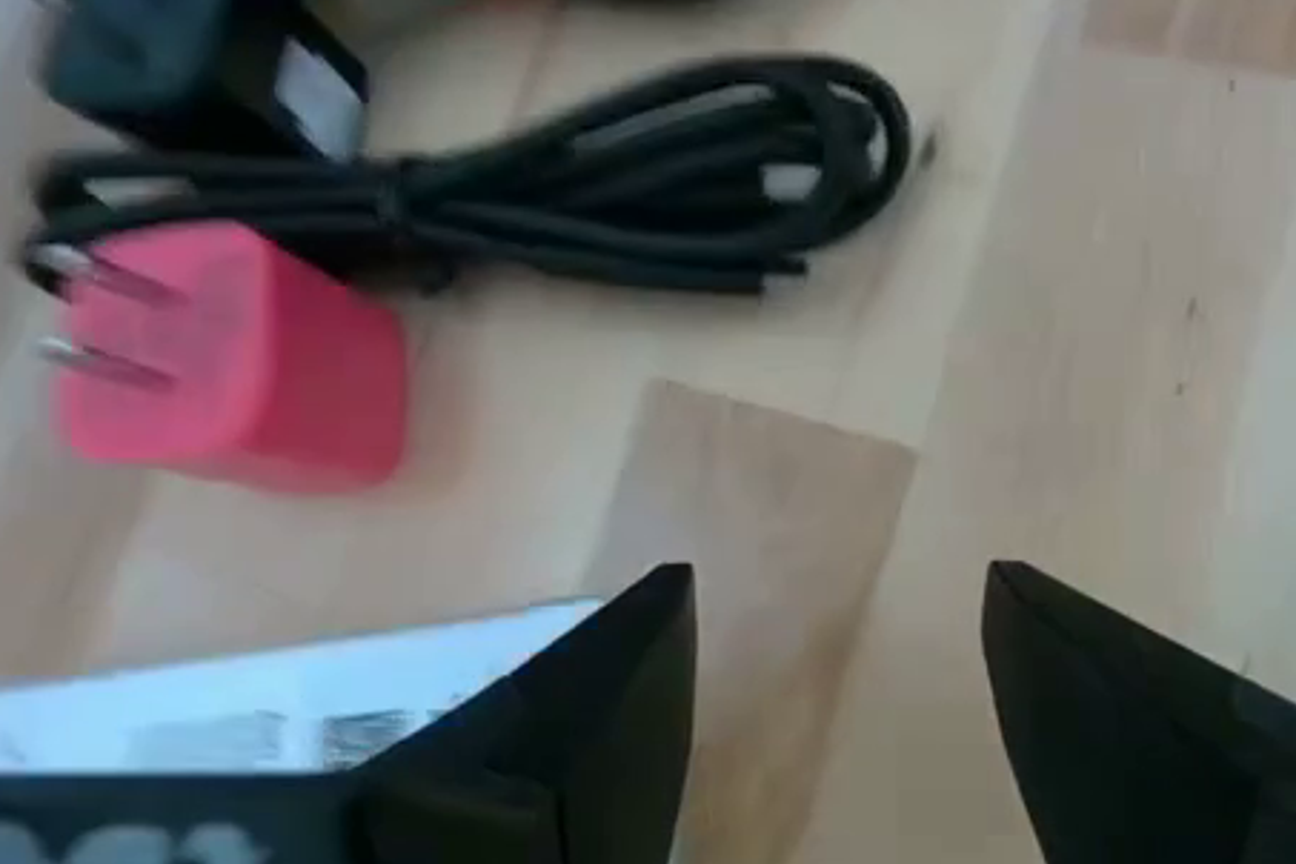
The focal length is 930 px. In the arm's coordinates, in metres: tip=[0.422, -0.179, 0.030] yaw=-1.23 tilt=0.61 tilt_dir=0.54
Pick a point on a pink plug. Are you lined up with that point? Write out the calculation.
Pink plug: at (230, 393)
Where the gripper would land, going straight down: (861, 622)
Gap right in the image ≈ -0.085 m
Gap up in the image ≈ 0.030 m
Image right, in the arm's axes = (cos(yaw), sin(yaw)) = (cos(-1.23), sin(-1.23)) = (0.334, -0.942)
Image up, in the arm's axes = (-sin(yaw), cos(yaw)) = (0.942, 0.334)
Move = gap right × image right + gap up × image up = -0.085 × (0.334, -0.942) + 0.030 × (0.942, 0.334) = (0.000, 0.090) m
New position = tip + move = (0.422, -0.179) + (0.000, 0.090) = (0.422, -0.089) m
Length of the move = √(0.000² + 0.090²) = 0.090 m
Lined up (within 0.02 m)? 0.090 ≥ 0.02, so no
